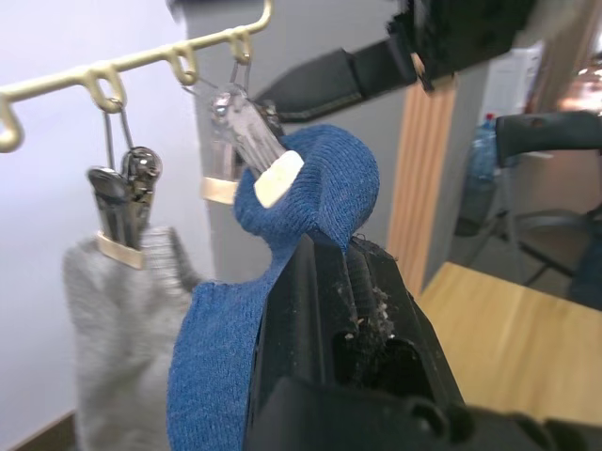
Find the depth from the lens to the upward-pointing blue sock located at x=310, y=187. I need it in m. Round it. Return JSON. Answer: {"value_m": 0.11}
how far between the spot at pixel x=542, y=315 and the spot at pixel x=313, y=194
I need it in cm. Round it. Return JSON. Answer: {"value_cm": 45}
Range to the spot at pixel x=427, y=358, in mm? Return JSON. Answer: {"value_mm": 63}
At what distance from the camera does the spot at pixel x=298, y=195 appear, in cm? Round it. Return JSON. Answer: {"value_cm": 11}
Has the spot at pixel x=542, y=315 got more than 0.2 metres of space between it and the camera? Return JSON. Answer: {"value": true}
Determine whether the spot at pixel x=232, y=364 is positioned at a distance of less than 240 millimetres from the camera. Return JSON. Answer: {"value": true}
